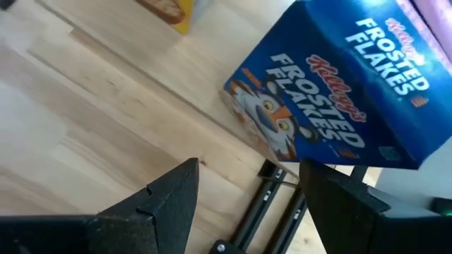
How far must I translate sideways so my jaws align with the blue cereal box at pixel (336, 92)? Right: 30 millimetres
